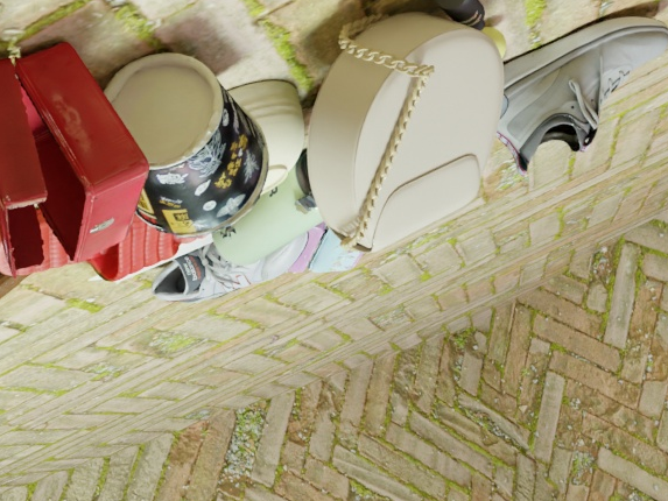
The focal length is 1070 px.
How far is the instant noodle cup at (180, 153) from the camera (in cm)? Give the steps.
Edge pixels: (165, 52), (215, 230)
Physical span ≈ 15.4 cm
Span in the image = √((215 − 165)² + (230 − 52)²) = 185 px
Distance = focal length × physical span ÷ span in the image = 1070 × 15.4 ÷ 185 = 89.1 cm
